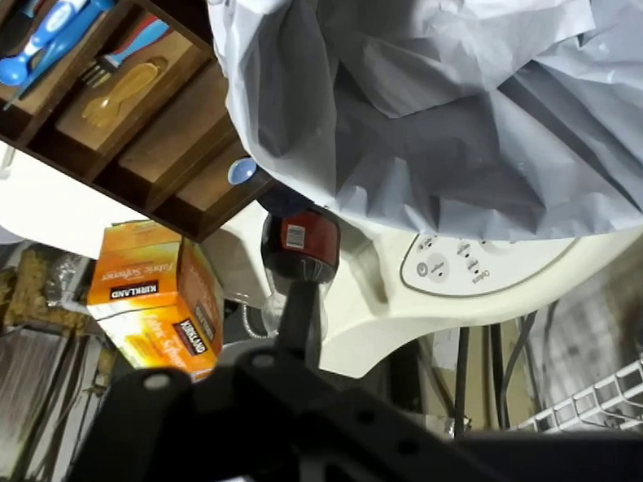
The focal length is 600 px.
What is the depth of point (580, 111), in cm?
43.1
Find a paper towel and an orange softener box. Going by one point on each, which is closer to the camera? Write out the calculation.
Paper towel: pixel (489, 22), depth ≈ 42.1 cm
Orange softener box: pixel (151, 282), depth ≈ 68.7 cm
Depths: 42.1 < 68.7
Closer to the camera: paper towel
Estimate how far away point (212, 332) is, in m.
0.782
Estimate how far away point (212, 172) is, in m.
0.675
